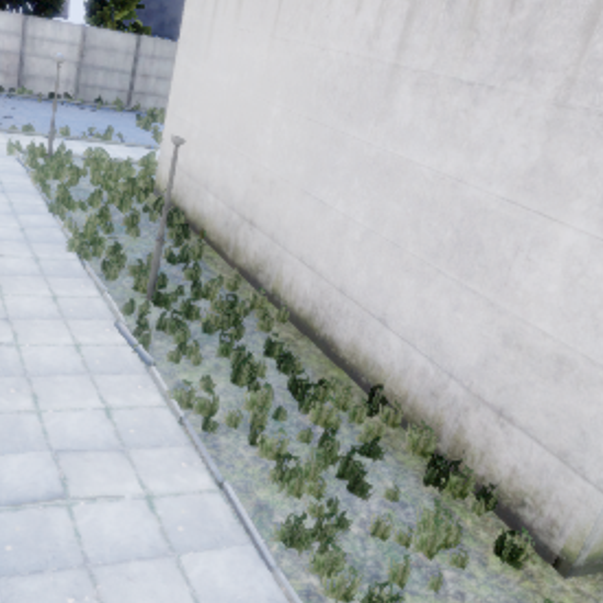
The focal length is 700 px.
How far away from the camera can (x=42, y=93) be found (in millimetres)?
34346

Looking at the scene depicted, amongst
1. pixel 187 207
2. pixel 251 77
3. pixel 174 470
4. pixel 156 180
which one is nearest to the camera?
pixel 174 470

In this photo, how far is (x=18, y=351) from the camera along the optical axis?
1078 cm

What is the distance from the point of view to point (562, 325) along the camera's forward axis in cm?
952

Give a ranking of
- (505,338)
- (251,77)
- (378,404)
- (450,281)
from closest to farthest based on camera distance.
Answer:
1. (505,338)
2. (450,281)
3. (378,404)
4. (251,77)

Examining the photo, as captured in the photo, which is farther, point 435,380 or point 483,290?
point 435,380

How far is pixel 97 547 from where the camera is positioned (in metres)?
7.44

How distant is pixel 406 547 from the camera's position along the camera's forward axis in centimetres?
903

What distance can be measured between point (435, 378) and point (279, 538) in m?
4.06

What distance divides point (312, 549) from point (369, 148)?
284 inches

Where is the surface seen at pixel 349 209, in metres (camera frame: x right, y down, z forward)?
(0.78, -1.68, 13.26)

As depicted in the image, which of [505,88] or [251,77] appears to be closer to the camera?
[505,88]

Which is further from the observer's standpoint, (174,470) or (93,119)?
(93,119)

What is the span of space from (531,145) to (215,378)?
581 cm

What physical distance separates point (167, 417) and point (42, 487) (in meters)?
2.57

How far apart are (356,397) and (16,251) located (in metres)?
7.99

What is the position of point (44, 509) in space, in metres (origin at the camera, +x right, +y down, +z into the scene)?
(-2.98, 2.43, 7.71)

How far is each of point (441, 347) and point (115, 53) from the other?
98.4ft

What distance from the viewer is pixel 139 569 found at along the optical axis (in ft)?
24.1

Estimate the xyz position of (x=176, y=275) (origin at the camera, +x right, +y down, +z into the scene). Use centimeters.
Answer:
(-290, -59, 1575)

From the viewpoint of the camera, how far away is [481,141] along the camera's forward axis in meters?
10.7

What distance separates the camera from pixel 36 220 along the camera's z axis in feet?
55.0

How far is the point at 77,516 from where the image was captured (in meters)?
7.78
